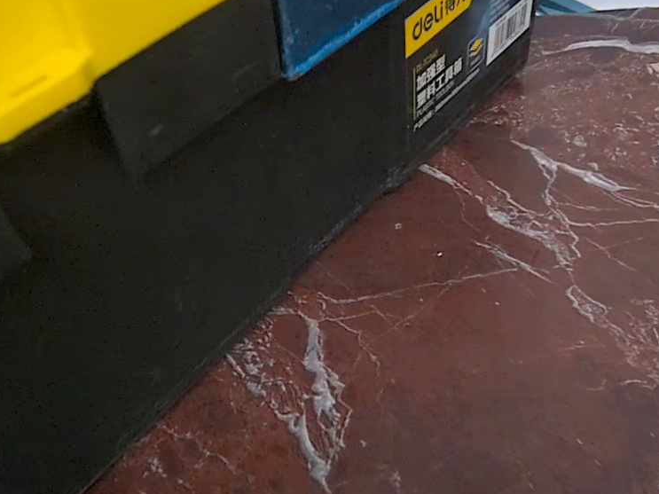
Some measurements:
### What's the length of the vector from the spot at pixel column 220, row 383 to the spot at pixel column 74, row 207? Answer in m. Reply in plain English.
Close to 0.109 meters.

### depth of the spot at pixel column 256, row 275
Answer in m. Reply in plain English.
The depth is 0.223 meters.

### the depth at the spot at pixel column 220, row 383? Answer in m. Reply in plain English.
Roughly 0.228 meters from the viewpoint.

### Given the spot at pixel column 74, row 207 and the spot at pixel column 553, row 73, return the one closer to the camera. Reply in plain English.
Going with the spot at pixel column 74, row 207.

### Now find how far the spot at pixel column 553, row 254 is from the spot at pixel column 366, row 241. Answer in m. Reply in plain English.
Approximately 0.078 meters.

### Calculate the distance from the spot at pixel column 251, row 28 to the spot at pixel column 256, row 275. Answer in m. Reply in plain English.
Looks like 0.092 meters.

